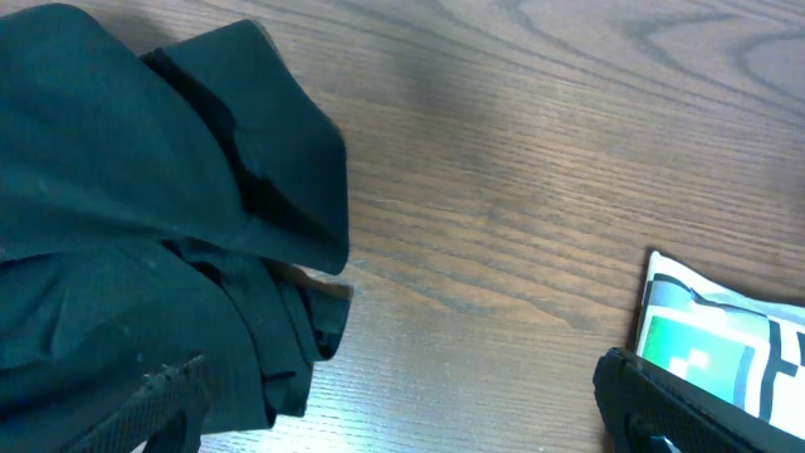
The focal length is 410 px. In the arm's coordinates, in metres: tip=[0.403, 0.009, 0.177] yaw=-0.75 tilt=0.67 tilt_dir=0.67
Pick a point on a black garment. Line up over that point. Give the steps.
Black garment: at (174, 157)
Spot straight below the gripper: (369, 331)
Error right in the picture ≈ -0.113 m
Error up in the picture ≈ 0.095 m
Picture right, in the arm's axes = (cos(yaw), sin(yaw)) = (cos(-0.75), sin(-0.75)) = (0.732, -0.682)
Picture up, in the arm's axes = (-sin(yaw), cos(yaw)) = (0.682, 0.732)
Move = error right × picture right + error up × picture up = -0.113 × (0.732, -0.682) + 0.095 × (0.682, 0.732) = (-0.018, 0.147) m
Goal = tip + move = (0.403, 0.009) + (-0.018, 0.147) = (0.385, 0.156) m
Length of the move = √((-0.018)² + 0.147²) = 0.148 m
Lined up before the move (within 0.02 m)? 0.148 ≥ 0.02, so no
